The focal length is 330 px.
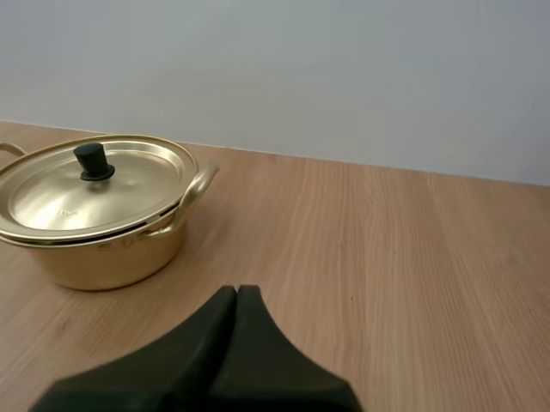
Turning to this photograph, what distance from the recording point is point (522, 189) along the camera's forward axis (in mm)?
434

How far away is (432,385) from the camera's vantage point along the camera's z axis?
8.69 inches

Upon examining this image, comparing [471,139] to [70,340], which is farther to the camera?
[471,139]

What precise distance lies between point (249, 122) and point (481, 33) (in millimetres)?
296

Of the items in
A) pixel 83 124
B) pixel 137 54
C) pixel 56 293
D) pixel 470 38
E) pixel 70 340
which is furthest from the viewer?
pixel 83 124

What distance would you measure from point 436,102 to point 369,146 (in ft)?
0.320

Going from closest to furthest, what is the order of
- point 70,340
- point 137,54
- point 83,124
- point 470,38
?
point 70,340 < point 470,38 < point 137,54 < point 83,124

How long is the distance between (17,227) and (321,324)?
22.9 cm

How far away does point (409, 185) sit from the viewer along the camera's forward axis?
1.413 ft

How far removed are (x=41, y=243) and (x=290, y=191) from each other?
0.260 meters

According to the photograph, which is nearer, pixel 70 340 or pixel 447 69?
pixel 70 340

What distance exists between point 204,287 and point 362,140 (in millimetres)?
299

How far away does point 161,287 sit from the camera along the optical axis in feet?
0.921

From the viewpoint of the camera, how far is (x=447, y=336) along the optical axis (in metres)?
0.251

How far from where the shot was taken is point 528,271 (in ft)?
1.022

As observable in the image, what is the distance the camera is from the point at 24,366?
0.726 ft

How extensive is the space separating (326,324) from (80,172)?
0.790ft

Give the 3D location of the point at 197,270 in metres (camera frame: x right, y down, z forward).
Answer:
(-0.071, 0.055, 0.298)

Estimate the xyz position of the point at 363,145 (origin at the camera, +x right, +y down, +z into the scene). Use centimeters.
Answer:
(12.0, -8.9, 46.1)

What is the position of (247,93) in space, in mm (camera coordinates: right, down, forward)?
(-40, -159, 454)

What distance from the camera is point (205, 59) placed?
0.439 meters

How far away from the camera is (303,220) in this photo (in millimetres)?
364
